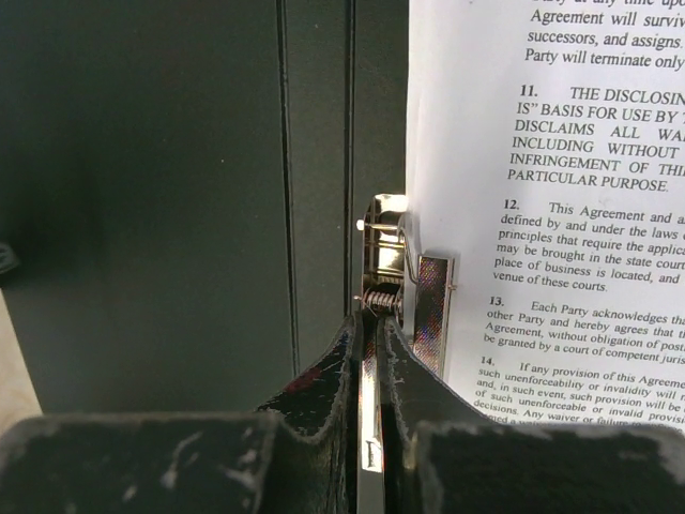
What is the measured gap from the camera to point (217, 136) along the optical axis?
23.4 centimetres

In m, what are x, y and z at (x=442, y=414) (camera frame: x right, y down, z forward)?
(0.016, 0.026, 0.074)

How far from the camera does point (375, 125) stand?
0.20m

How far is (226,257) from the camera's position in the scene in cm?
25.3

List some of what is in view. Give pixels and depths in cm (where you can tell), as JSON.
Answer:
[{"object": "files", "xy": [637, 214]}, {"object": "thin metal clamp lever", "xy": [370, 418]}, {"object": "spring clip", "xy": [385, 252], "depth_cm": 15.6}]

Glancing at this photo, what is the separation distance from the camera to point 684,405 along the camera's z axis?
0.572 ft

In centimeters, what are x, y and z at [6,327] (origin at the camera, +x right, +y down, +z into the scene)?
(-24.5, 5.2, 35.9)

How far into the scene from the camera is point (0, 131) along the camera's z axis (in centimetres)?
29.7

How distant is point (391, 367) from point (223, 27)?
0.606ft

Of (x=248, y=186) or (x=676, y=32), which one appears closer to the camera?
(x=676, y=32)

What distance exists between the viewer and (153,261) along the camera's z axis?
27.7 centimetres

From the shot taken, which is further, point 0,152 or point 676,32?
point 0,152

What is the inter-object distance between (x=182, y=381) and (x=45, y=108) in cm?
17.7

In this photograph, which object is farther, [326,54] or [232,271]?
[232,271]

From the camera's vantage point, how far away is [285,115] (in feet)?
0.70

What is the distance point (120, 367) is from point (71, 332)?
0.145 feet

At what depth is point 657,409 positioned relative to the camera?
17.9cm

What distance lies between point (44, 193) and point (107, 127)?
0.07 meters
